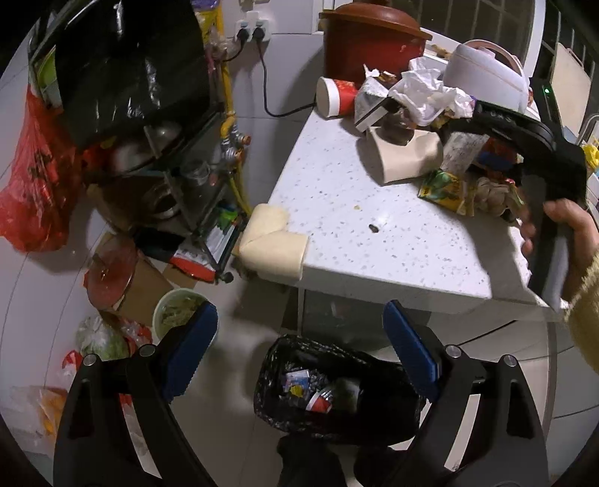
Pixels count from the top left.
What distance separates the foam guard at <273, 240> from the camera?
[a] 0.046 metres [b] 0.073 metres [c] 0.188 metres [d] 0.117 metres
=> c
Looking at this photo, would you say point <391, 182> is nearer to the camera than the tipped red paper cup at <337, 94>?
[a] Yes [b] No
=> a
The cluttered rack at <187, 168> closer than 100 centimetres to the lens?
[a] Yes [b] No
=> a
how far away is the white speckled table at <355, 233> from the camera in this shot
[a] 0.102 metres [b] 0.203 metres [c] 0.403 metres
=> b
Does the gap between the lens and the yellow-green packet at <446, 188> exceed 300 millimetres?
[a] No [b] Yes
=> a
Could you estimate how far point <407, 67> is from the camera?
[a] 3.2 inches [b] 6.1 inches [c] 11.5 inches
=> c
